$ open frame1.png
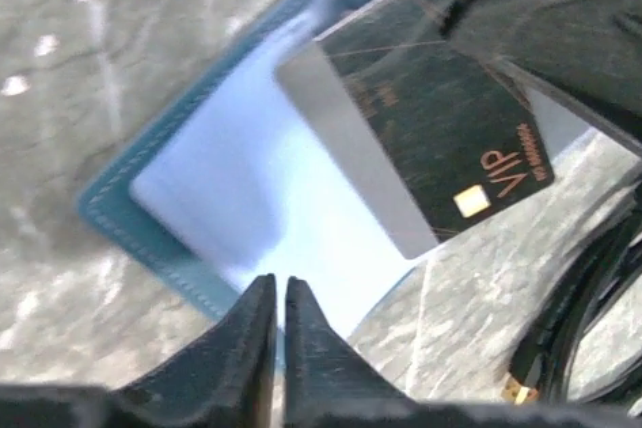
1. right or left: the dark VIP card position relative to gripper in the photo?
Right.
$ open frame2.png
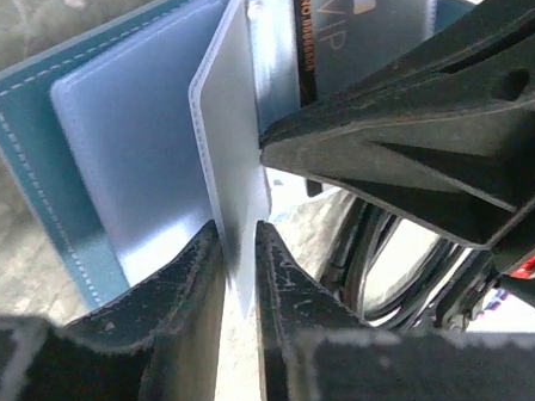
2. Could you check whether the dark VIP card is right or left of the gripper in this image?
Right.
